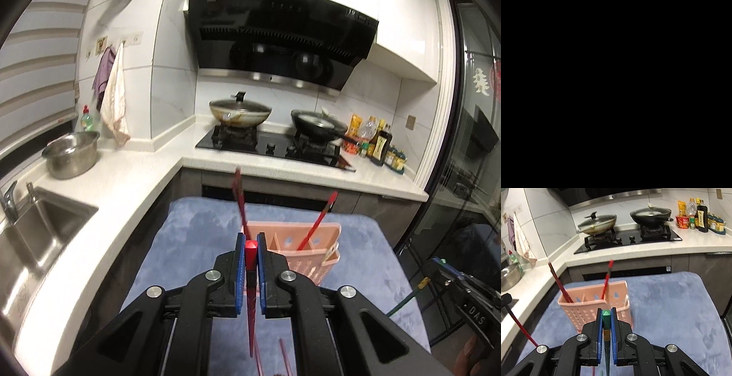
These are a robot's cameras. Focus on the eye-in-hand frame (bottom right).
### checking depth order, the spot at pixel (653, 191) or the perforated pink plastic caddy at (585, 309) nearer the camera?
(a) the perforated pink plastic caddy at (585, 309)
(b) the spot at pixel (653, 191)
a

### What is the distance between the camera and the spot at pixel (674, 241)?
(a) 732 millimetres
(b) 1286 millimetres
a

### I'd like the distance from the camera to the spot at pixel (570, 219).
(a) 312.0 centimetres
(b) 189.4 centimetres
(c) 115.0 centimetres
c

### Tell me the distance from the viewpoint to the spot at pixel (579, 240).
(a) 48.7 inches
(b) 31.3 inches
a

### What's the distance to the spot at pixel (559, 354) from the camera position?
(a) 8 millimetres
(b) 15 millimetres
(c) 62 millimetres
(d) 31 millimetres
c

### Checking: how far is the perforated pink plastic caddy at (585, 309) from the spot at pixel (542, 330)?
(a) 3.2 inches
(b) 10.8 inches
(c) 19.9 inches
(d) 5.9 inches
b

